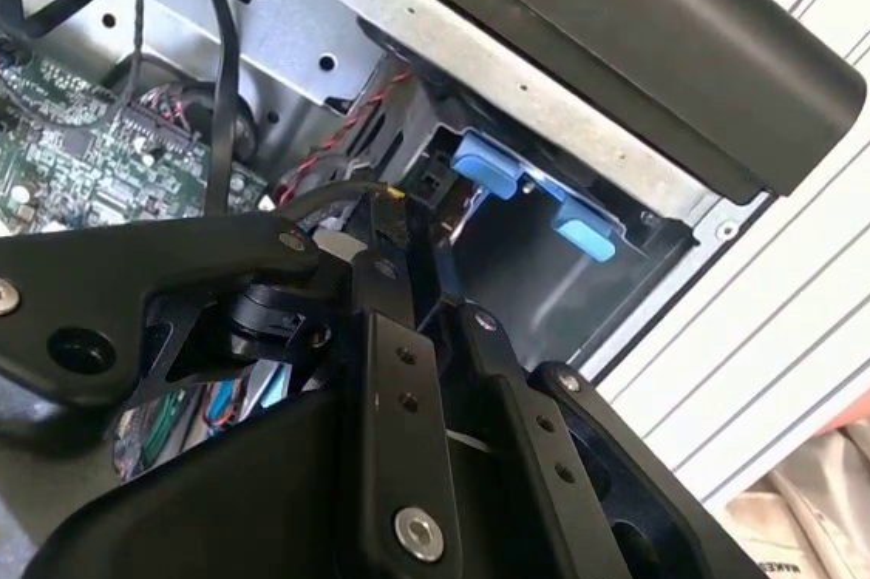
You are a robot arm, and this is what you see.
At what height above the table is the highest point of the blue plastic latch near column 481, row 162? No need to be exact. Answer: roughly 0.16 meters
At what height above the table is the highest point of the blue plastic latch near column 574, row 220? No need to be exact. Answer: roughly 0.16 meters
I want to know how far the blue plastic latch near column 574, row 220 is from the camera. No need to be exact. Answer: roughly 0.15 meters
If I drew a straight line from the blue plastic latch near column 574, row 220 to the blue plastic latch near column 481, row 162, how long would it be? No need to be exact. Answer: roughly 0.03 meters
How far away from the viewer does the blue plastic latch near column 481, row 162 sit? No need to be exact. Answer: roughly 0.14 meters
